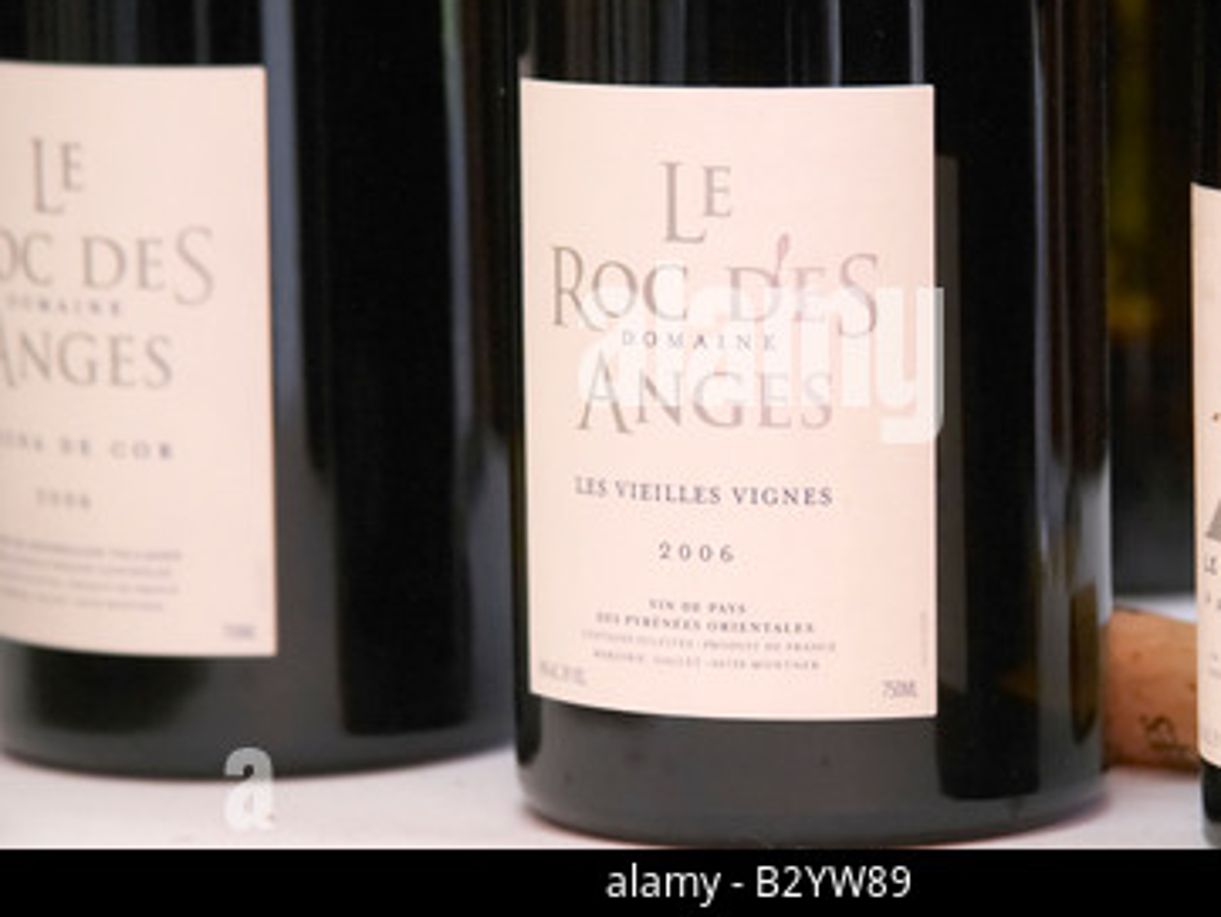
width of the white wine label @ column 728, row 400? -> 6.0 cm
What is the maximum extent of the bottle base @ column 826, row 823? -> 8.3 cm
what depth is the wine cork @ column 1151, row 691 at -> 101.7 cm
